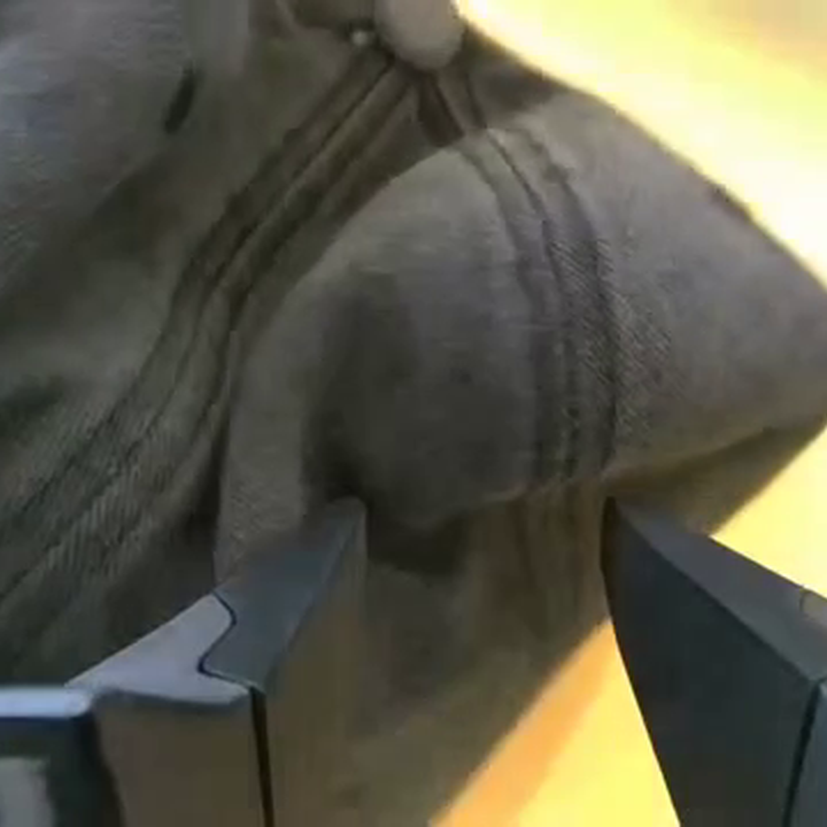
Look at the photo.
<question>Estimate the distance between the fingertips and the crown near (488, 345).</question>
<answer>29 mm</answer>
